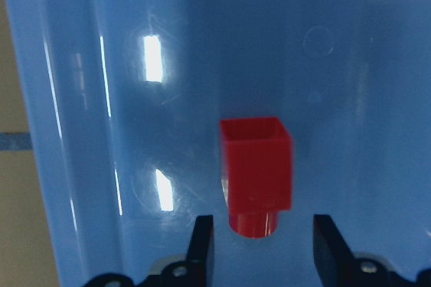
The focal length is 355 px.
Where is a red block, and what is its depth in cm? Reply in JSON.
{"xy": [254, 176], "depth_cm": 15.9}
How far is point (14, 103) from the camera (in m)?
0.17
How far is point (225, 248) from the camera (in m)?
0.21
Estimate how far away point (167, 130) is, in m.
0.18
